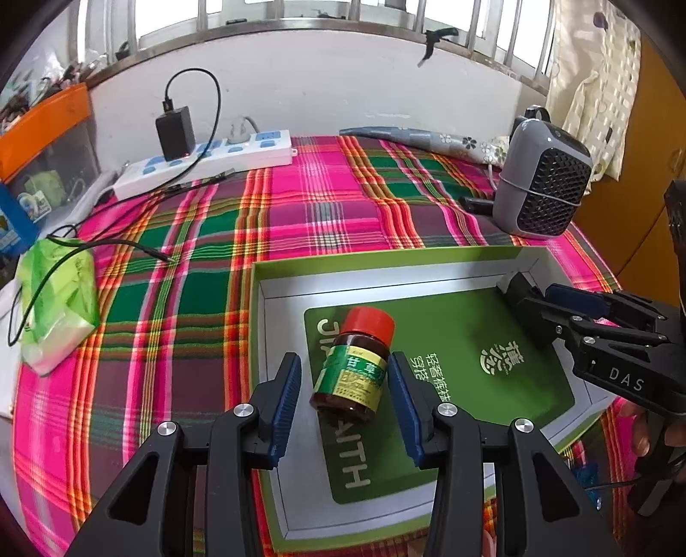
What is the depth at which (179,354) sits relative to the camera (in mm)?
141

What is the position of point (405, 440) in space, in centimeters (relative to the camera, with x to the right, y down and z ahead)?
(2.2, 5.2, 8.0)

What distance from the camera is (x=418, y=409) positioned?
0.078m

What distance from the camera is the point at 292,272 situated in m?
0.154

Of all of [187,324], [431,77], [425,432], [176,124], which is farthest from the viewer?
[431,77]

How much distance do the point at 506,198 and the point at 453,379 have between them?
187 millimetres

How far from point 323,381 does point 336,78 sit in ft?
1.691

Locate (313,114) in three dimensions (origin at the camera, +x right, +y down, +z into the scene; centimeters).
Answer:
(-5.6, -34.4, 42.9)

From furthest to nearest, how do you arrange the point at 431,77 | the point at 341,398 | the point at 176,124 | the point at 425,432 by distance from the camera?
the point at 431,77 > the point at 176,124 > the point at 341,398 > the point at 425,432

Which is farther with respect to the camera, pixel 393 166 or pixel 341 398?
pixel 393 166

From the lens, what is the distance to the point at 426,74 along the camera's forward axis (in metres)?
0.393

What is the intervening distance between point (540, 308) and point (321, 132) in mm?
494

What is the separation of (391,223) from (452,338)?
4.56 inches

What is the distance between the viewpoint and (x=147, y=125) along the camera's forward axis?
32.4 centimetres

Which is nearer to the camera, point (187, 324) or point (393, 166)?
point (187, 324)

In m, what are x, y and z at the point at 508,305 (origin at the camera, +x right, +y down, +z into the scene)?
(0.132, 0.011, 0.180)

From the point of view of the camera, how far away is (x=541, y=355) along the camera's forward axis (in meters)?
0.155

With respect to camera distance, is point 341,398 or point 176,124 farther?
point 176,124

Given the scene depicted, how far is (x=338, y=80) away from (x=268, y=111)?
14.6 centimetres

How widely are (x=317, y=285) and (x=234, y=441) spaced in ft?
0.381

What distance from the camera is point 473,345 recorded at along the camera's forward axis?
0.158m

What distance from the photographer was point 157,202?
0.802 ft

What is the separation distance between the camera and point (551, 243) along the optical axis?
0.250m
